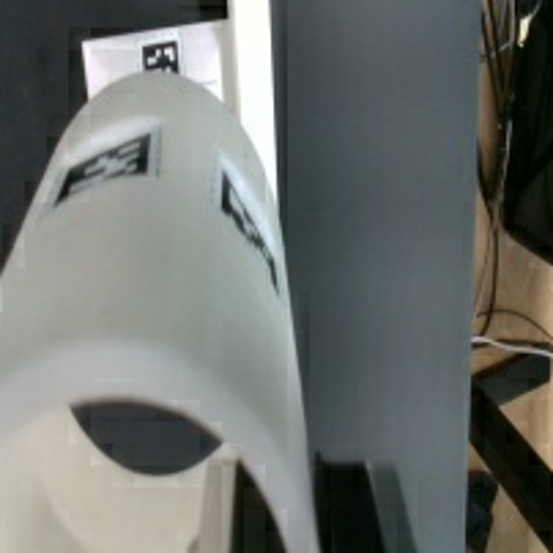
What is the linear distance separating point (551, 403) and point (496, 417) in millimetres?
316

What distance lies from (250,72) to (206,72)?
0.089 ft

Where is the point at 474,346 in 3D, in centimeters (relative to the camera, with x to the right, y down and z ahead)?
(59.6, 11.8, 131.6)

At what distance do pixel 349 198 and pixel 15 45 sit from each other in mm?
217

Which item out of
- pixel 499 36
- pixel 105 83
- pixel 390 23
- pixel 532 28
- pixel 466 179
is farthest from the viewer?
pixel 532 28

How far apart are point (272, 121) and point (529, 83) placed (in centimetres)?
117.7

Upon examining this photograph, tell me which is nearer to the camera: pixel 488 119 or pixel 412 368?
pixel 412 368

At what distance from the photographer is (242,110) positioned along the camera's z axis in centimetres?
25.3

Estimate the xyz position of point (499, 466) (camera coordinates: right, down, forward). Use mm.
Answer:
(592, 284, 1167)

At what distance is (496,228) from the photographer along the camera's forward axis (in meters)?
1.26

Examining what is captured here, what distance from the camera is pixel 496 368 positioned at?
1347 mm

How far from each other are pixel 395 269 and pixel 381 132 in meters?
0.06

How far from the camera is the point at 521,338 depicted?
1.35m

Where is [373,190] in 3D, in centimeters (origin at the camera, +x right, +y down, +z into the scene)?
(7.1, -3.5, 31.4)

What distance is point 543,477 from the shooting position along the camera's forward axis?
42.80 inches

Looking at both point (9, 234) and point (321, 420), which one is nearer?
point (9, 234)

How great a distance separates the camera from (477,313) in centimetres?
129.9

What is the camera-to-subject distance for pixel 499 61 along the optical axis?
1.06m

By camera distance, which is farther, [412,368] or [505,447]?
[505,447]

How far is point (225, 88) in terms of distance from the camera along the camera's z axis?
26.2 cm

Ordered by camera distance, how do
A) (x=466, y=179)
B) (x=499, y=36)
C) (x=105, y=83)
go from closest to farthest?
(x=105, y=83)
(x=466, y=179)
(x=499, y=36)

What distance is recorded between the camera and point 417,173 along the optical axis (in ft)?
1.05

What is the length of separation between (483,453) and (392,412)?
102.0 centimetres
